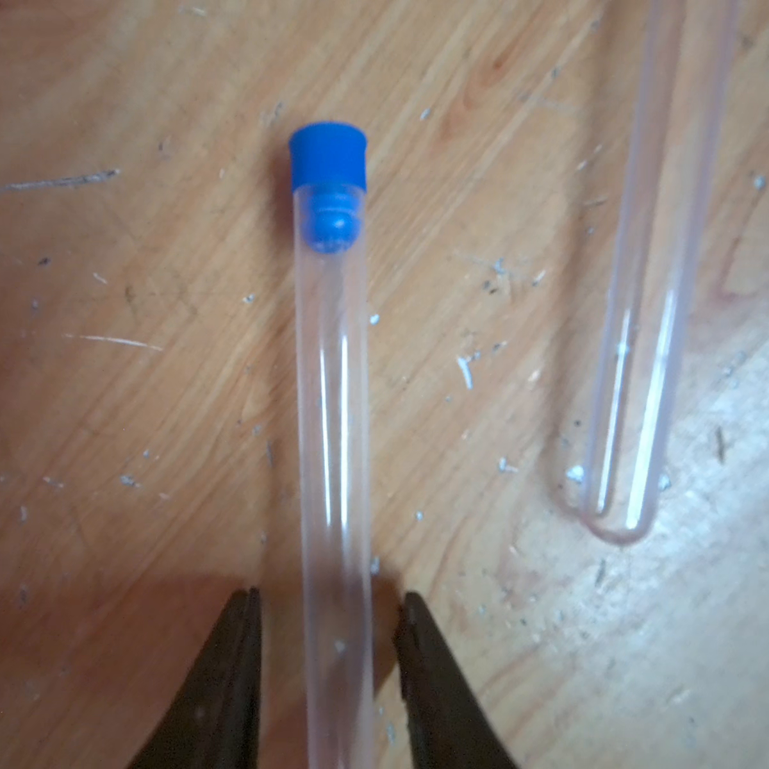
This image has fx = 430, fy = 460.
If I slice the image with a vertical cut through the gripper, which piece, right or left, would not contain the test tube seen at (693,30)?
left
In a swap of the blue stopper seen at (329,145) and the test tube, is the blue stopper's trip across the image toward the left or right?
right
